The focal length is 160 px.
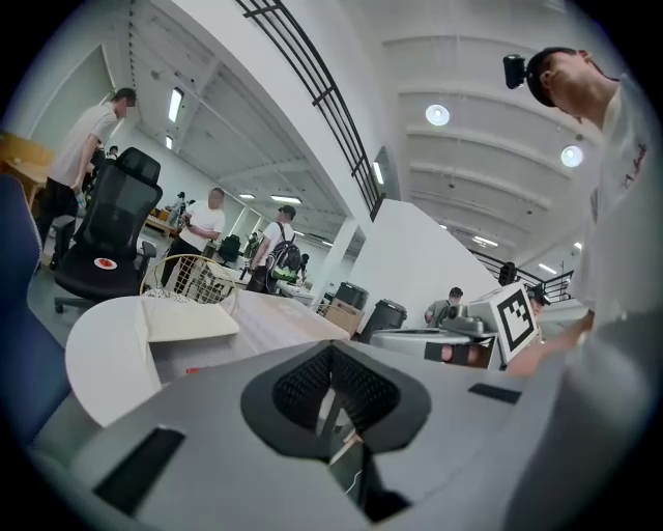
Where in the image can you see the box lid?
(186, 316)

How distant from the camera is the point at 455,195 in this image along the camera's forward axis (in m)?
4.852

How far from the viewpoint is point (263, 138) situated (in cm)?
215.1

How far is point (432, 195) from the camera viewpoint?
5437mm

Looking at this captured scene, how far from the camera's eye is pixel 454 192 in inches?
187.97

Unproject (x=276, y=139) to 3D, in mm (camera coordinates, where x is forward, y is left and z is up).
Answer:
(2102, 909, 2061)

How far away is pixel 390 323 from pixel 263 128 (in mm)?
3855

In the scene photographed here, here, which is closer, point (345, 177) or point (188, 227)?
point (188, 227)

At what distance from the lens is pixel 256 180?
3.991m

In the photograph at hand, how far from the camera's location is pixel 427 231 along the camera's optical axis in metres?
3.318

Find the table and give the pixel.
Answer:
[103, 352]

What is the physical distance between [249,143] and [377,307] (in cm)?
381.9

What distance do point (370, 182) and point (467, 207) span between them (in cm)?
460.9

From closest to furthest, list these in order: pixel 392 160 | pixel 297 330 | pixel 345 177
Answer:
pixel 297 330 < pixel 345 177 < pixel 392 160

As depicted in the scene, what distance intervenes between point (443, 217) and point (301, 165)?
6.908 m

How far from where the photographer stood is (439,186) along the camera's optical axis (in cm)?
497.2

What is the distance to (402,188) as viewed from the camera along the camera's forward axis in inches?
201.83

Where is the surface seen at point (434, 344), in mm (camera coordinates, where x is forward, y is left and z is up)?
(126, -100, -78)

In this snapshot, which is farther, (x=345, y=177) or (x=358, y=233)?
(x=358, y=233)
